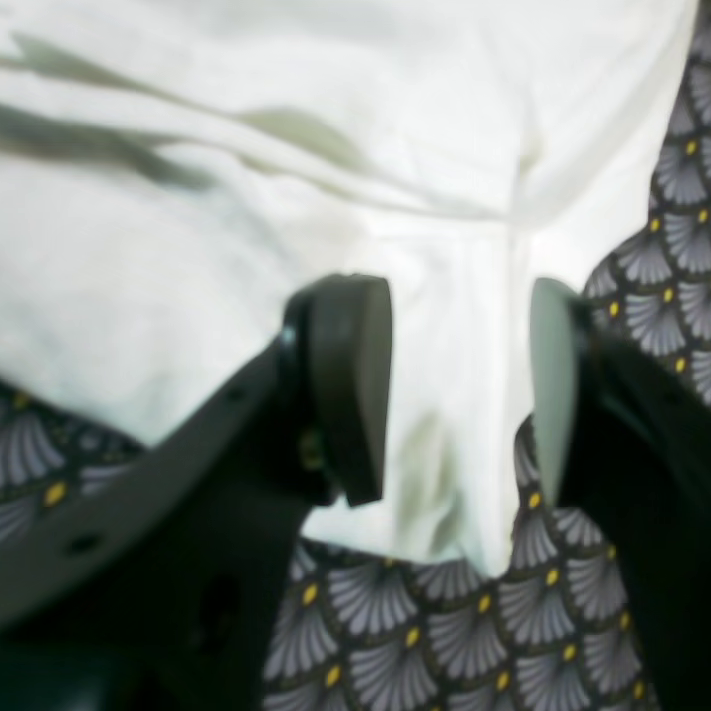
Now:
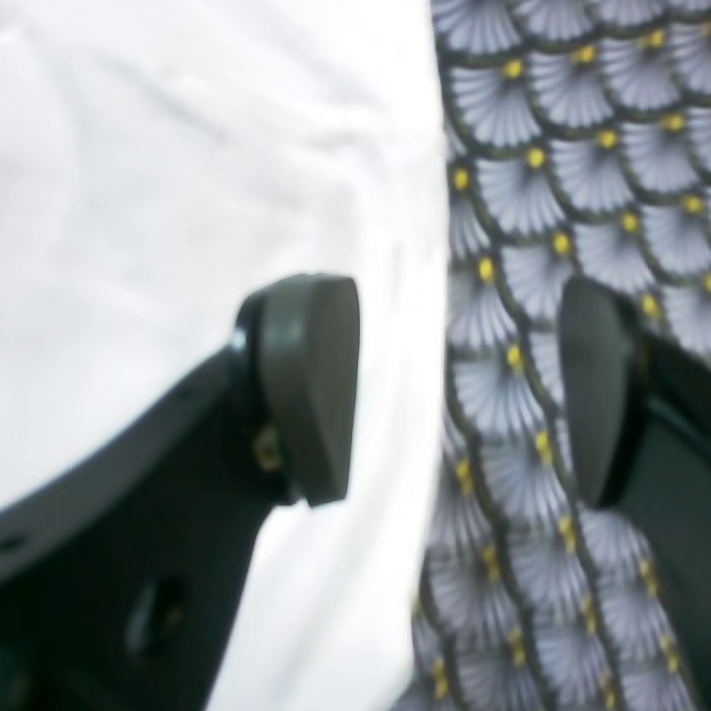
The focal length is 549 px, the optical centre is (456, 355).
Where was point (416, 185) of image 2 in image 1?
[488, 177]
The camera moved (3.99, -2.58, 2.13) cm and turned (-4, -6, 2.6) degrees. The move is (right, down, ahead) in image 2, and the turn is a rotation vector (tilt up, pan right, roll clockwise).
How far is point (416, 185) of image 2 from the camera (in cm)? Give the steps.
In image 1: (488, 177)
Lens distortion: small
Corrected for the turn = (488, 177) rotated by (4, 6, -2.6) degrees = (539, 129)
Parallax in x = 539 - 416 = 123 px
Pixels from centre = 539 - 456 = 83 px
Depth = (focal length × move right - pixels from centre × move ahead) / parallax = (549 × 3.99 - 83 × 2.13) / 123 = (2190.51 - 176.79) / 123 = 2013.72 / 123 = 16.4 cm
